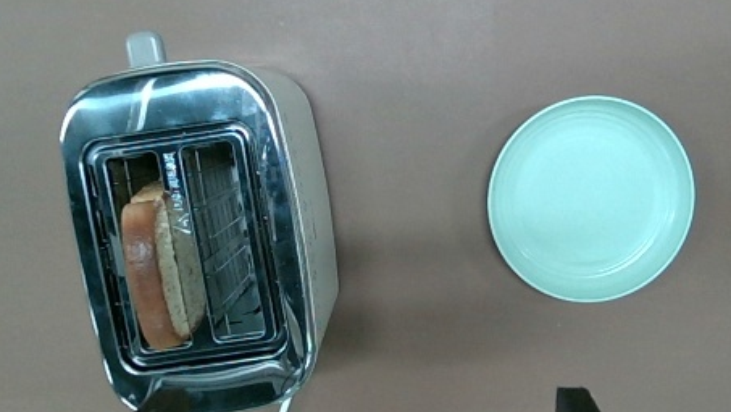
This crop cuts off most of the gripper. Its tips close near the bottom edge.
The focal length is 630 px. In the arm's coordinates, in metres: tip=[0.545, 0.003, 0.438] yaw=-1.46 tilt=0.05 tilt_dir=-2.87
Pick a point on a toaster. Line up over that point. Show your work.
Toaster: pixel (220, 133)
Spot straight below the gripper: (399, 168)
Gap right in the image ≈ -0.116 m
Gap up in the image ≈ 0.051 m
Image right, in the arm's axes = (cos(yaw), sin(yaw)) = (cos(-1.46), sin(-1.46)) = (0.111, -0.994)
Image up, in the arm's axes = (-sin(yaw), cos(yaw)) = (0.994, 0.111)
Move = gap right * image right + gap up * image up = -0.116 * (0.111, -0.994) + 0.051 * (0.994, 0.111) = (0.038, 0.121) m
Target = tip + move = (0.545, 0.003) + (0.038, 0.121) = (0.583, 0.124) m
Length of the move = sqrt(0.038^2 + 0.121^2) = 0.127 m
Lined up before moving (within 0.02 m)? 0.127 >= 0.02, so no
